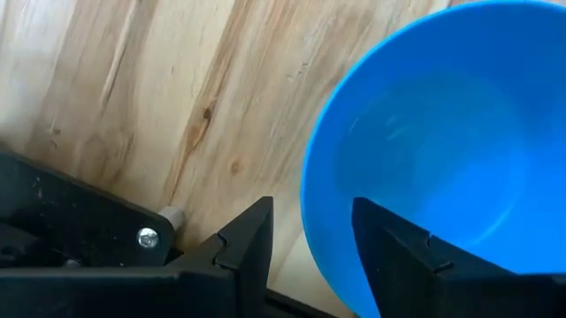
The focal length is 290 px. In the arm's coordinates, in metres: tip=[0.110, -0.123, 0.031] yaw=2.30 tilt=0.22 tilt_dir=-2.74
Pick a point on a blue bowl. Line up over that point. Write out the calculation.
Blue bowl: at (439, 137)
Where the gripper would land: (298, 186)
Error right in the image ≈ 0.067 m
Error up in the image ≈ 0.026 m
Image right, in the arm's axes = (cos(yaw), sin(yaw)) = (cos(2.30), sin(2.30)) = (-0.666, 0.746)
Image up, in the arm's axes = (-sin(yaw), cos(yaw)) = (-0.746, -0.666)
Move = error right × image right + error up × image up = 0.067 × (-0.666, 0.746) + 0.026 × (-0.746, -0.666) = (-0.064, 0.033) m
Target = tip + move = (0.110, -0.123) + (-0.064, 0.033) = (0.046, -0.090) m
Length of the move = √((-0.064)² + 0.033²) = 0.072 m
Lined up already (within 0.02 m)? 0.072 ≥ 0.02, so no
